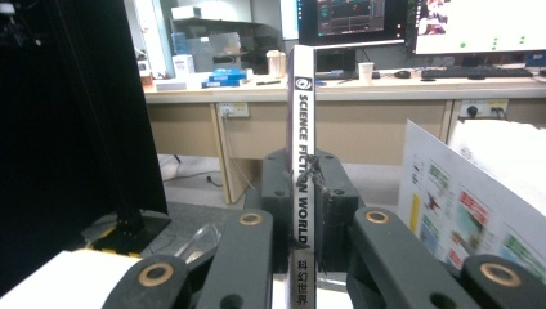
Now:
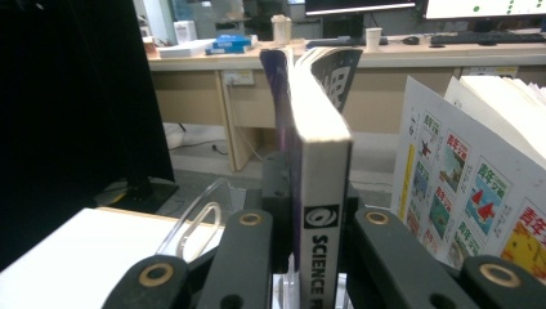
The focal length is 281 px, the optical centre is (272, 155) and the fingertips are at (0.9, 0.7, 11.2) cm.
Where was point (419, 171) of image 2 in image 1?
[426, 227]
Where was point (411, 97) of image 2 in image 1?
[412, 143]
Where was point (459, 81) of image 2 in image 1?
[462, 126]
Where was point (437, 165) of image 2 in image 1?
[448, 224]
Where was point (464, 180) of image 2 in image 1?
[483, 248]
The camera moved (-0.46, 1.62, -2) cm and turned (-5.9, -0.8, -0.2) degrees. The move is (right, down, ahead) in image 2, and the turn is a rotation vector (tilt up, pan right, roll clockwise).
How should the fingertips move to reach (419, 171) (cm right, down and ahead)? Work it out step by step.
Match in image 1: (426, 227)
Lens distortion: small
With the camera's turn undone = (426, 227) rotated by (5.9, 0.8, 0.2) degrees = (428, 198)
Parallax in y = 198 − 171 = 27 px
Pixels from centre = 198 − 155 = 43 px
Depth = (focal length × move down − pixels from centre × move ahead) ÷ parallax = (281 × 1.62 − 43 × (-2)) ÷ 27 = (455.22 − (-86)) ÷ 27 = 541.22 ÷ 27 = 20.0 cm
Right of the camera = (x − centre x) × depth ÷ focal length = (419 − 272) × 20.0 ÷ 281 = 10.5 cm
Down from the camera = (y − centre y) × depth ÷ focal length = (171 − 155) × 20.0 ÷ 281 = 1.1 cm
From the fingertips = (right, down, depth) − fingertips = (10.5, 1.1, 20.0) − (0.9, 0.7, 11.2) = (9.6, 0.4, 8.8) cm
Between the fingers? no
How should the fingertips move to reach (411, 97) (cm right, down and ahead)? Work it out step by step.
Match in image 1: (412, 143)
Lens distortion: small
With the camera's turn undone = (412, 143) rotated by (5.9, 0.8, 0.2) degrees = (418, 114)
Parallax in y = 114 − 97 = 17 px
Pixels from centre = 114 − 155 = -41 px
Depth = (focal length × move down − pixels from centre × move ahead) ÷ parallax = (281 × 1.62 − (-41) × (-2)) ÷ 17 = (455.22 − 82) ÷ 17 = 373.22 ÷ 17 = 22.0 cm
Right of the camera = (x − centre x) × depth ÷ focal length = (411 − 272) × 22.0 ÷ 281 = 10.9 cm
Down from the camera = (y − centre y) × depth ÷ focal length = (97 − 155) × 22.0 ÷ 281 = -4.5 cm
From the fingertips = (right, down, depth) − fingertips = (10.9, -4.5, 22.0) − (0.9, 0.7, 11.2) = (10.0, -5.2, 10.8) cm
Between the fingers? no
